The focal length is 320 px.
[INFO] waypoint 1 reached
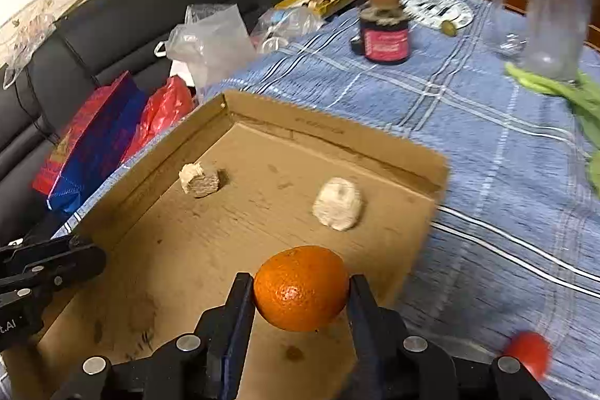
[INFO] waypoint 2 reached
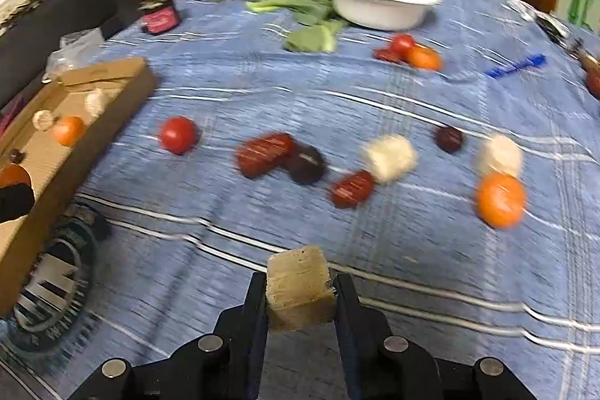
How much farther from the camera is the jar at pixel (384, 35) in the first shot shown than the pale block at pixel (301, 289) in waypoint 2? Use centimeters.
19.3cm
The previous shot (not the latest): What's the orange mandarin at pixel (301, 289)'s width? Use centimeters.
approximately 3.3cm
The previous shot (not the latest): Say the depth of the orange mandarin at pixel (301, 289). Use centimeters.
approximately 10.1cm
